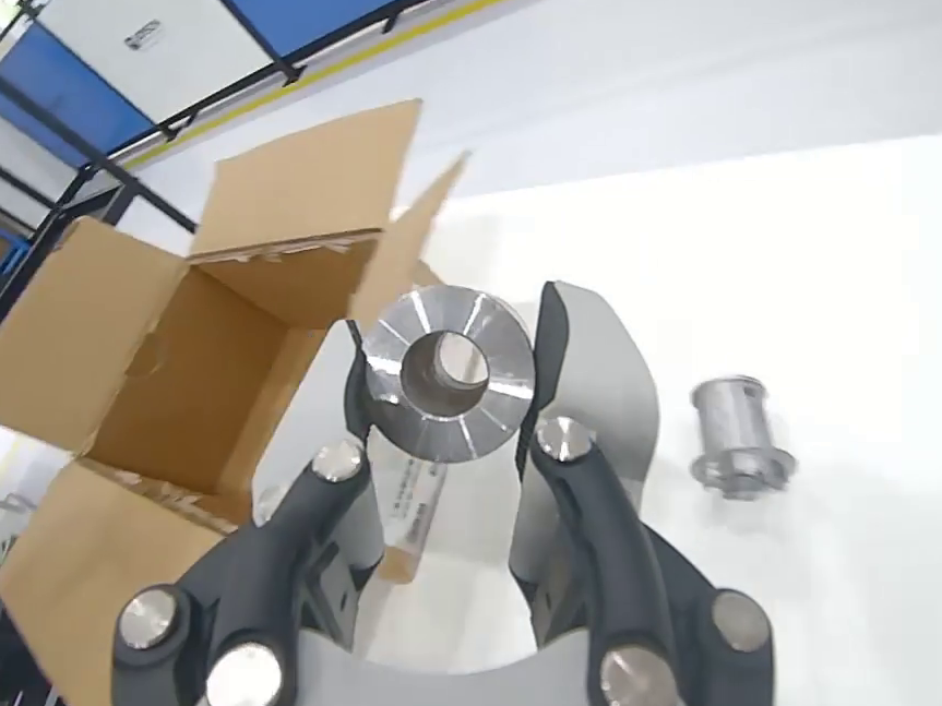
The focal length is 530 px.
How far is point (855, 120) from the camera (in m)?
1.113
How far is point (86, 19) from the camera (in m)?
3.052
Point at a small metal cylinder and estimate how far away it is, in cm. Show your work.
Pixel: (741, 464)
Edges: (743, 377), (743, 499)
Size in pixels = 499 − 377 = 122 px
True size ≈ 7.5 cm
Distance = focal length × true size ÷ size in pixels = 530 × 7.5 ÷ 122 = 32.6 cm
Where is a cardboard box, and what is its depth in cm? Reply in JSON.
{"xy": [164, 368], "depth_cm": 54.5}
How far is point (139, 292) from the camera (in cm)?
53.9
